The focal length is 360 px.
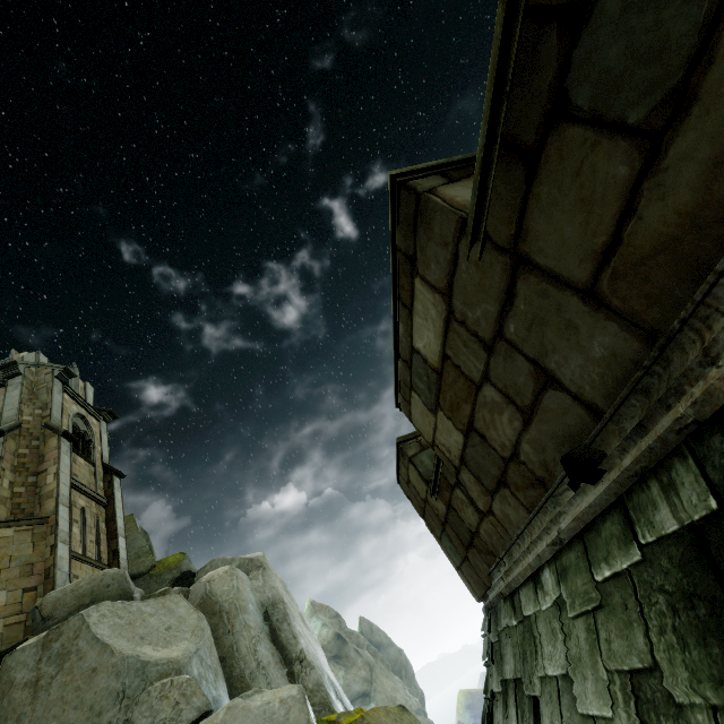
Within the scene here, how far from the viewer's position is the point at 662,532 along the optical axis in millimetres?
1196

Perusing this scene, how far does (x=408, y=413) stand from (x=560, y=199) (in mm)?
2892

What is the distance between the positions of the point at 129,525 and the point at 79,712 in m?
15.8

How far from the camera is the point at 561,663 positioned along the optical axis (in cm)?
196

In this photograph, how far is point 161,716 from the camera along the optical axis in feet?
27.5

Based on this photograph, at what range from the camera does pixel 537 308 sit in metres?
1.74

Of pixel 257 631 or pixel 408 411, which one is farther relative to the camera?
pixel 257 631

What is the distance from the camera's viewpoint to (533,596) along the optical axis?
239cm

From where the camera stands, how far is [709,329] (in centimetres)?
110

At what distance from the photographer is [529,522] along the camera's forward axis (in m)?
2.57

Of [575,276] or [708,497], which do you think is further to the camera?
[575,276]

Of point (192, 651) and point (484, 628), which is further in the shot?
point (192, 651)

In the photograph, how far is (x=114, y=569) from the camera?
1263cm

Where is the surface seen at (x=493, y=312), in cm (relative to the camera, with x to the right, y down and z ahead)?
(74, -28, 204)

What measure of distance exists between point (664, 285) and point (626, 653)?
1.37 m

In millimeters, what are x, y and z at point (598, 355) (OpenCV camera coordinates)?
(1013, -27, 1548)

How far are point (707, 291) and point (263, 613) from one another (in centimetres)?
1983

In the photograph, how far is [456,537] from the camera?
14.4ft

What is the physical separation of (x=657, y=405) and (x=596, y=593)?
0.95m

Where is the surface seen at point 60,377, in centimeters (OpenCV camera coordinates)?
(-1660, 84, 1994)

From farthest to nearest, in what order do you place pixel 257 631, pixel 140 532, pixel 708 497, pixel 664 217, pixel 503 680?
pixel 140 532
pixel 257 631
pixel 503 680
pixel 664 217
pixel 708 497

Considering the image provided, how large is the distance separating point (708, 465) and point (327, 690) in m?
19.5

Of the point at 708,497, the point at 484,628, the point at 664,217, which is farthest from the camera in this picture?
the point at 484,628
